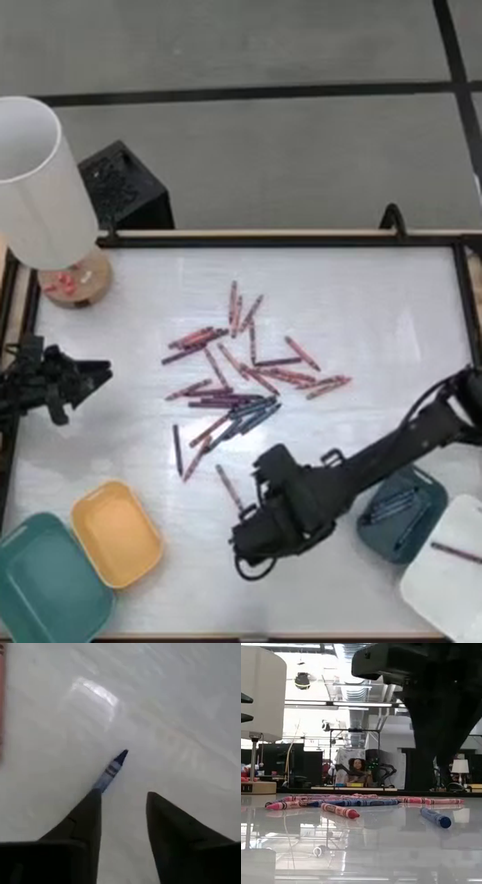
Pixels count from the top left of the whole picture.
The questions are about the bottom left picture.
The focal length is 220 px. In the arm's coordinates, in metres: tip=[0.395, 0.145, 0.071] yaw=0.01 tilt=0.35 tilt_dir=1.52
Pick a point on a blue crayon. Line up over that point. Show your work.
Blue crayon: pixel (110, 771)
Spot straight below the gripper: (116, 789)
Error right in the picture ~ -0.005 m
Error up in the picture ~ 0.012 m
Picture right, in the arm's axes = (cos(yaw), sin(yaw)) = (cos(0.01), sin(0.01)) = (1.000, 0.010)
Picture up, in the arm's axes = (-sin(yaw), cos(yaw)) = (-0.010, 1.000)
Move = error right * picture right + error up * picture up = -0.005 * (1.000, 0.010) + 0.012 * (-0.010, 1.000) = (-0.005, 0.012) m
Target = tip + move = (0.395, 0.145) + (-0.005, 0.012) = (0.390, 0.157) m
Distance to move = sqrt((-0.005)**2 + 0.012**2) = 0.013 m
Lined up before the move (within 0.02 m)? 0.013 < 0.02, so yes
